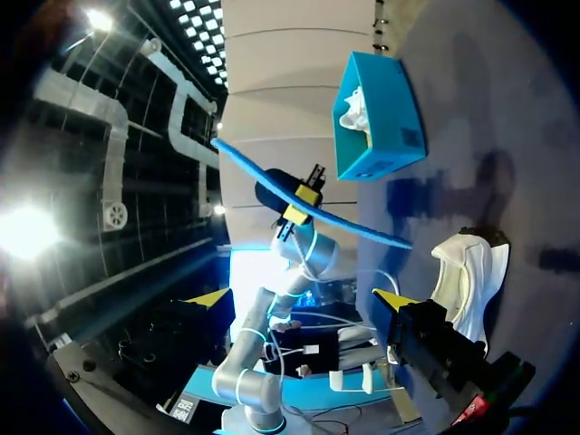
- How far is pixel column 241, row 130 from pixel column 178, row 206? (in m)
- Approximately 3.55 m.
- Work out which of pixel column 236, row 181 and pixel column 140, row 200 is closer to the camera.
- Pixel column 236, row 181.
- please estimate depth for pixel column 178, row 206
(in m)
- Approximately 4.12 m.
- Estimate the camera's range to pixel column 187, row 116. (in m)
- Approximately 3.80 m.
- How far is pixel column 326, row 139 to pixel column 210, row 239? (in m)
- Approximately 4.76 m.
